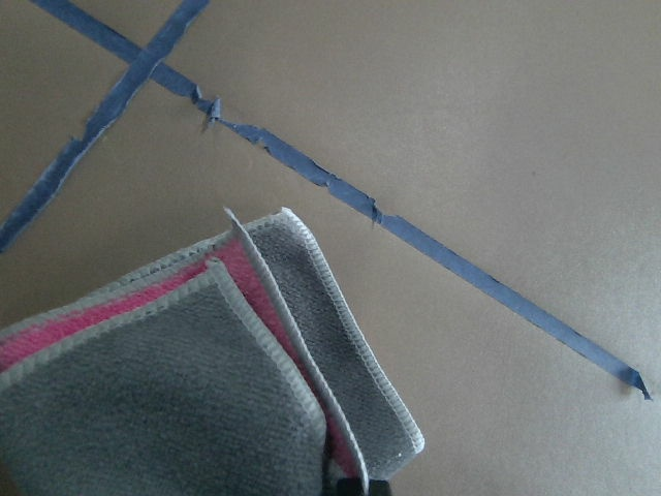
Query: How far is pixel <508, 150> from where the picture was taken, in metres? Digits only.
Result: 0.279
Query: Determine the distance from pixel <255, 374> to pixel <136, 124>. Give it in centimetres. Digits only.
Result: 12.5
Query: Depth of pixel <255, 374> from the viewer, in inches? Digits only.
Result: 6.7
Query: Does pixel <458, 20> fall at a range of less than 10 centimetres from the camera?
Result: no
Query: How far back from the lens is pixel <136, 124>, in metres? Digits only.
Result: 0.215
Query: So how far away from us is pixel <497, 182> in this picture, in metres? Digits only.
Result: 0.273
